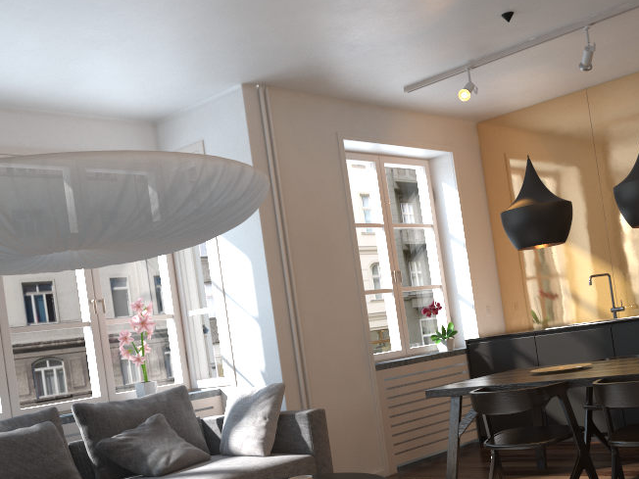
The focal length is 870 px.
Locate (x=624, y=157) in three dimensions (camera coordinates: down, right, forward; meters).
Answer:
(-0.65, 2.44, 6.99)

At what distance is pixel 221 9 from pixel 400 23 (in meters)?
1.13

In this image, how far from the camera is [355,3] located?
4734mm

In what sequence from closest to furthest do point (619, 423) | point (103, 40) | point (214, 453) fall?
point (103, 40) < point (214, 453) < point (619, 423)

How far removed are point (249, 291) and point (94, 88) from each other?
63.1 inches

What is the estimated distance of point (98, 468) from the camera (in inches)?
188

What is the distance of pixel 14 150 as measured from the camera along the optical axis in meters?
5.57

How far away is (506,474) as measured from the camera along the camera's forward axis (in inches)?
220

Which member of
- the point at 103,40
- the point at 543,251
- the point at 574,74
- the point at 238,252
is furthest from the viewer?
the point at 543,251

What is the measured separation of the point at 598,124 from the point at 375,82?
2.08 metres

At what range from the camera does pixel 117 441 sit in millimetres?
4771

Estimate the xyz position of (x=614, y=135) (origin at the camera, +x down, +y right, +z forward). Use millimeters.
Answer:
(-826, 2370, 7043)

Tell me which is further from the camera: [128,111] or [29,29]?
[128,111]

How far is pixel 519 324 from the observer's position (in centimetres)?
761

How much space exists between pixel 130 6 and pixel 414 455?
382cm

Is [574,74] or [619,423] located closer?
[619,423]

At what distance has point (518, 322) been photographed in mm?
7615

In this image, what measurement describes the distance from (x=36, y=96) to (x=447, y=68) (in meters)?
2.72

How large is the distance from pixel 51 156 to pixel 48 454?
2.56 m

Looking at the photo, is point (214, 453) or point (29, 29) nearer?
point (29, 29)

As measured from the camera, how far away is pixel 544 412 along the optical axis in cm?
667

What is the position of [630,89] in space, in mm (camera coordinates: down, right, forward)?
(-1174, 2456, 6964)

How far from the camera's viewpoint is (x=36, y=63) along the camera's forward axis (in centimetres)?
495
